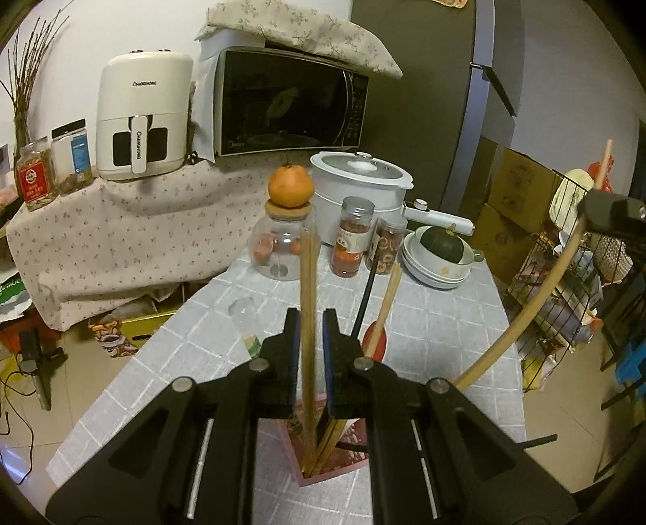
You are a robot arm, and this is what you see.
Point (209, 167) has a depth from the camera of 52.0 centimetres.
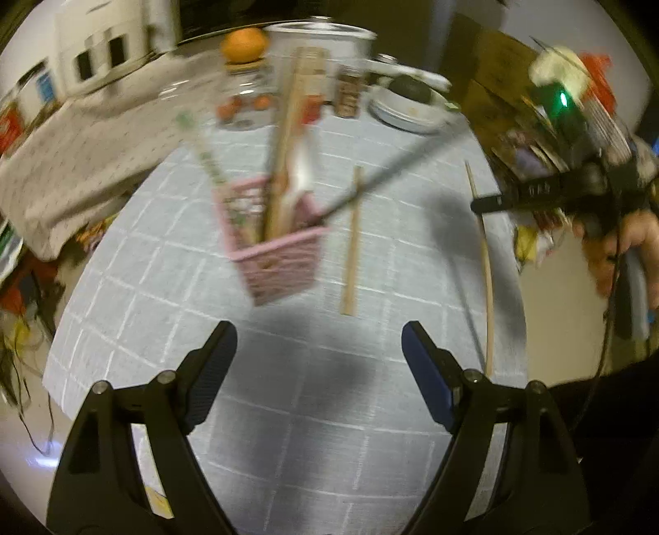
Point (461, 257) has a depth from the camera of 29.7 centimetres.
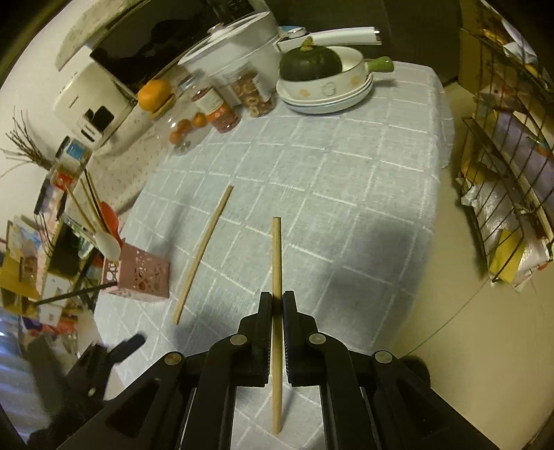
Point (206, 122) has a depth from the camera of 43.9 centimetres.
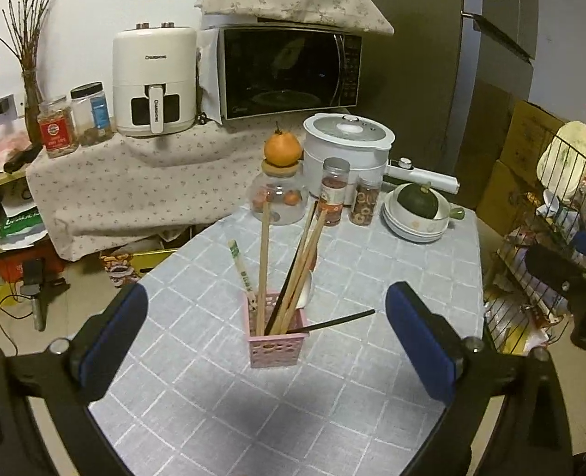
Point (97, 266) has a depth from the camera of 79.2 centimetres.
